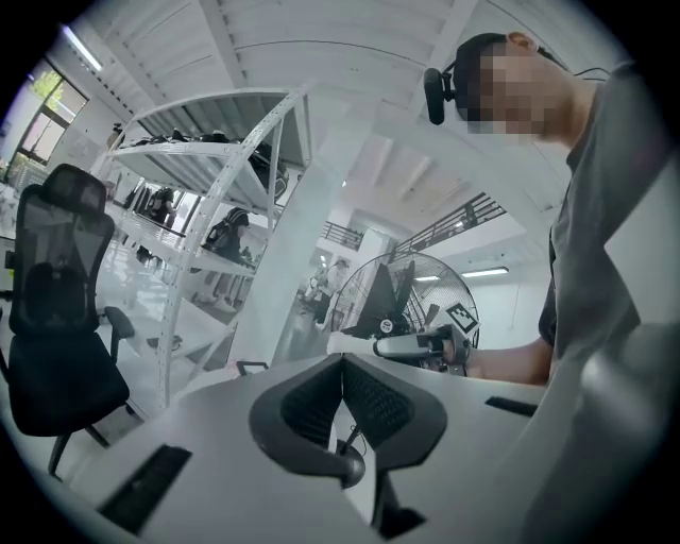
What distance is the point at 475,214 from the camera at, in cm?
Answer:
266 cm
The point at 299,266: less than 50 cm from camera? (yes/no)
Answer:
No
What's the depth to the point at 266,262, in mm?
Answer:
858 mm
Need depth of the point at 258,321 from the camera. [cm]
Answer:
83 cm
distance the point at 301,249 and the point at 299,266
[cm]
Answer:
10 cm
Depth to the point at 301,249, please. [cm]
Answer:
90 cm
